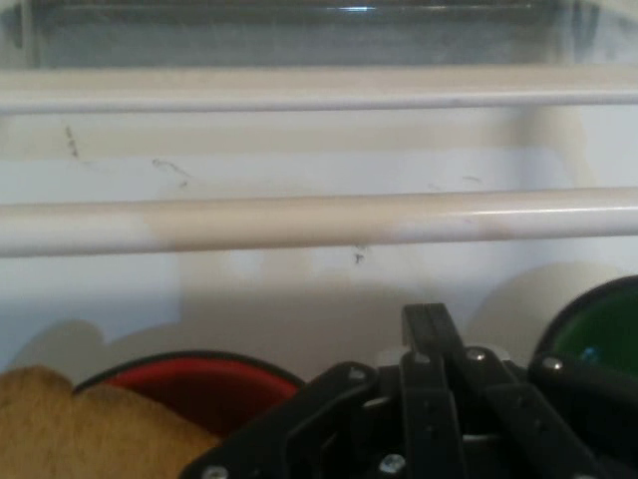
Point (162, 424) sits 235 millimeters from the camera.
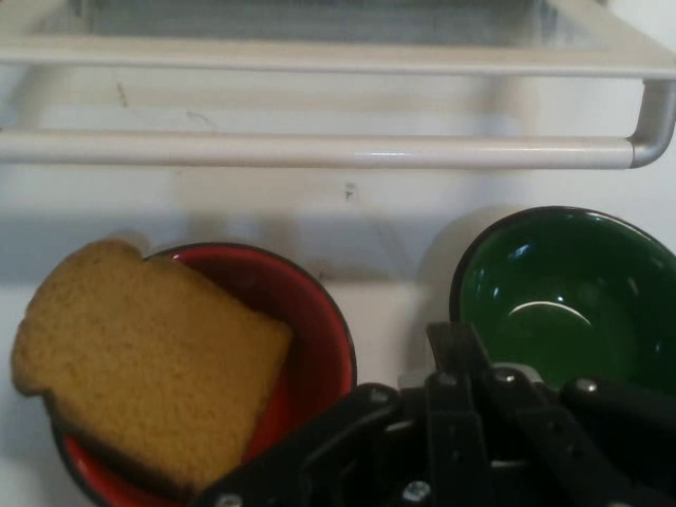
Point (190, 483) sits 317 millimeters from the camera.
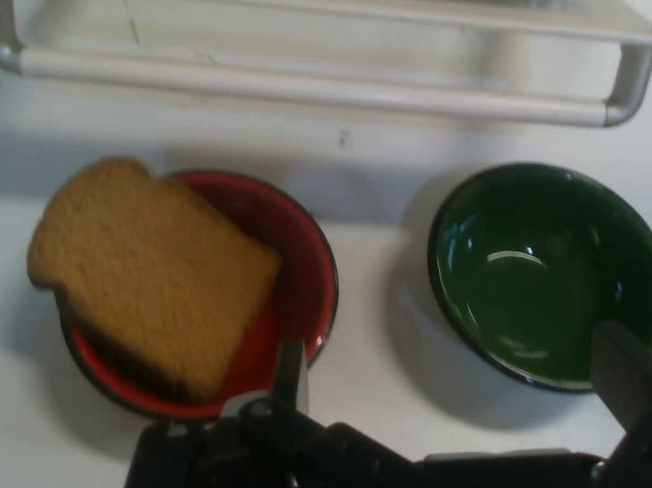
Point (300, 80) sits 373 millimeters from the camera.
